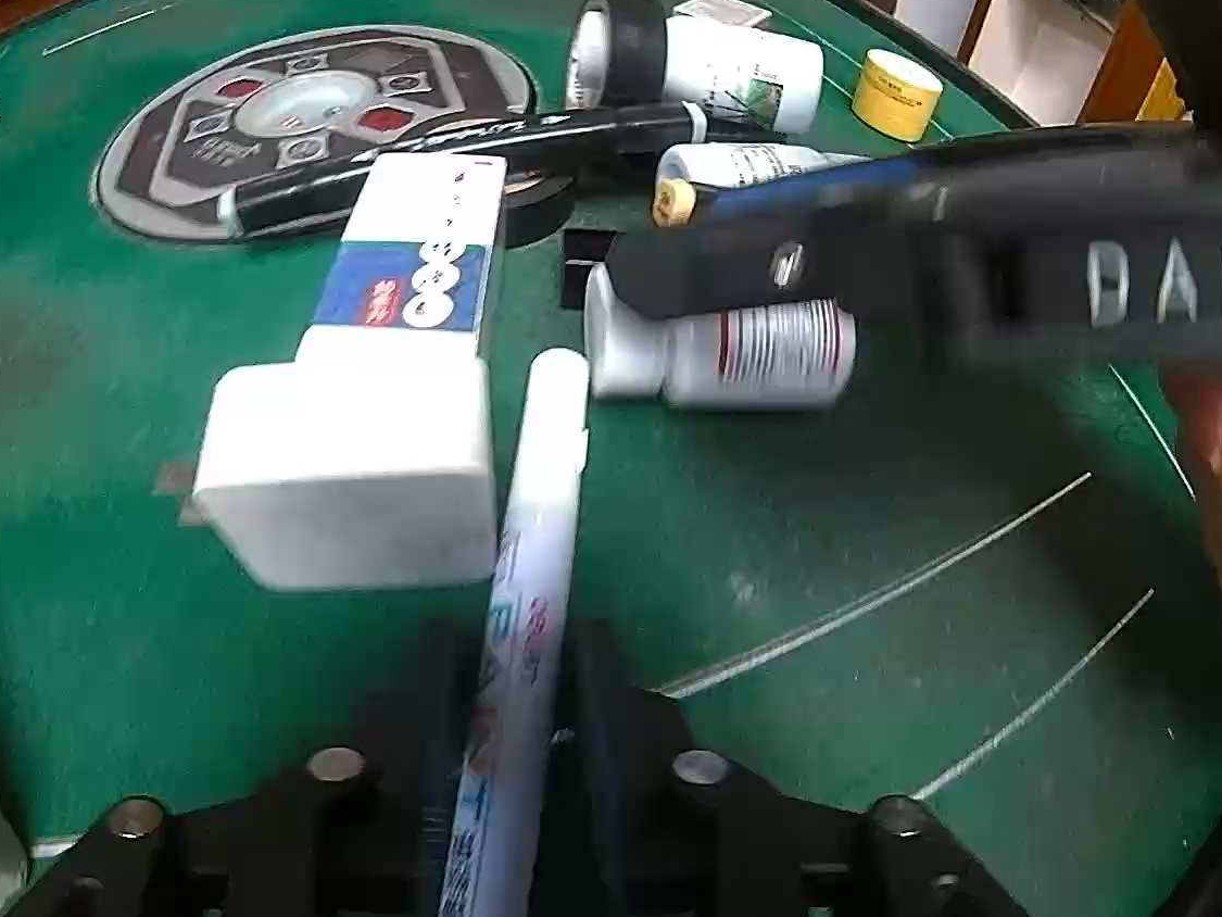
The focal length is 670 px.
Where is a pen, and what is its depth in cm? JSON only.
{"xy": [523, 616], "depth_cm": 11.7}
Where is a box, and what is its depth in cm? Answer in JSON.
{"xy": [419, 252], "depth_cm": 14.1}
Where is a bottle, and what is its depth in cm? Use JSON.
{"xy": [723, 355], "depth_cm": 14.1}
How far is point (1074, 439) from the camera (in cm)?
16.2
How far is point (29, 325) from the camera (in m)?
0.180
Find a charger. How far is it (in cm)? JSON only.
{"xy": [349, 475], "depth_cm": 10.1}
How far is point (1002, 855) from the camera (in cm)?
9.9
